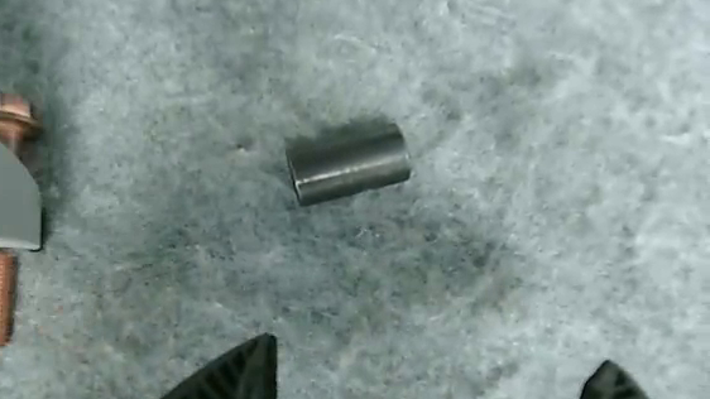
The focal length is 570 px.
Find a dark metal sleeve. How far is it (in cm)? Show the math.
Position in the image: (346, 160)
Endpoints: (291, 174), (406, 145)
Size in pixels = sqrt((406 - 291)^2 + (174 - 145)^2) = 119 px
Real size ≈ 3.4 cm
Distance = focal length * real size / size in pixels = 570 * 3.4 / 119 = 16.3 cm
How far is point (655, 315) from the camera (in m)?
0.163
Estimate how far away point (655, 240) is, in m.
0.168
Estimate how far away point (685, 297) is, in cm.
16.4
